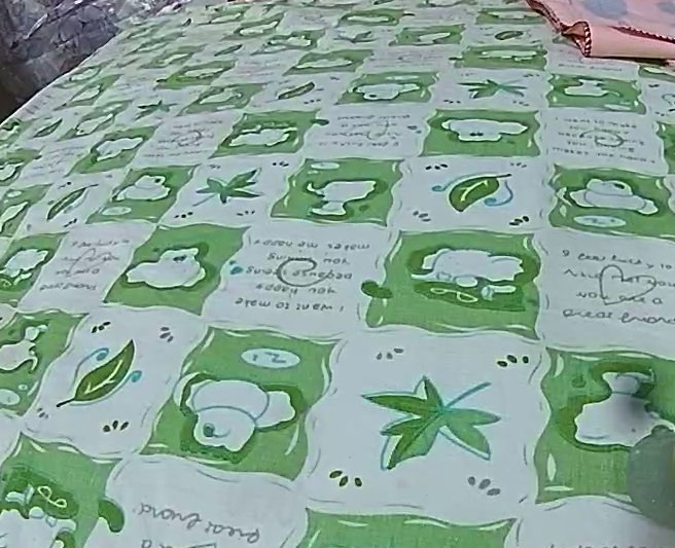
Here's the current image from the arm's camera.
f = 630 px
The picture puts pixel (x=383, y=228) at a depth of 202 mm.
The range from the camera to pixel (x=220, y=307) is 187 mm.
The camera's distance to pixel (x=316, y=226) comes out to 211 mm.
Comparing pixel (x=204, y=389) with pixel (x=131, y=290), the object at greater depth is pixel (x=131, y=290).
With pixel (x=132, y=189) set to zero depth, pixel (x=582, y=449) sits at -144 mm.
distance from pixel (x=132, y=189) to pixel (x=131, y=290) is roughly 79 mm
